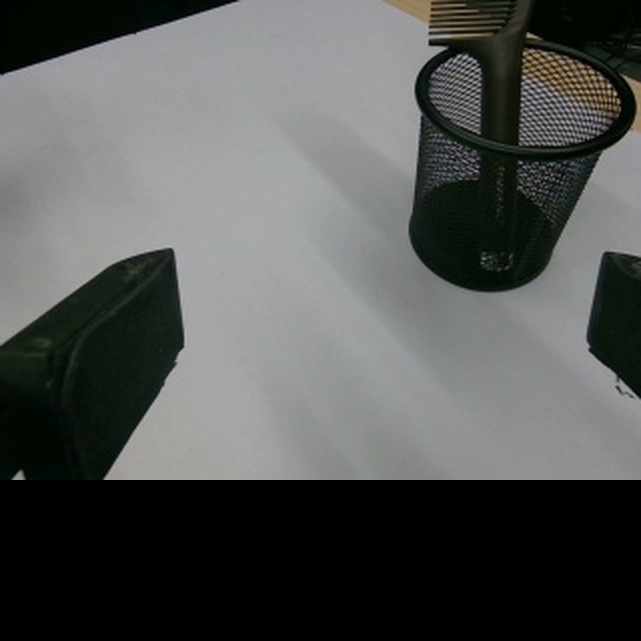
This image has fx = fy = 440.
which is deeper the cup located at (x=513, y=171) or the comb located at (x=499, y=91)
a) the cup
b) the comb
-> b
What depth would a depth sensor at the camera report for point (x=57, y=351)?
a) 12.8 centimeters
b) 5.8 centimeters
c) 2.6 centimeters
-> b
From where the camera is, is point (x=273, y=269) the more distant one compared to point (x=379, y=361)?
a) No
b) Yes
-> b
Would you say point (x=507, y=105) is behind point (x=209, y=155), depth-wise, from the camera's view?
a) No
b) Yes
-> a
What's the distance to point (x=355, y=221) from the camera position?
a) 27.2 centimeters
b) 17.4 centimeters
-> a
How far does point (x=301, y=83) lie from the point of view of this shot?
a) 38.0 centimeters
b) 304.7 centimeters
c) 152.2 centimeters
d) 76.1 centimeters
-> a
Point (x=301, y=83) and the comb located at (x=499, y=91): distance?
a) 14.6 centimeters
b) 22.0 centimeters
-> b
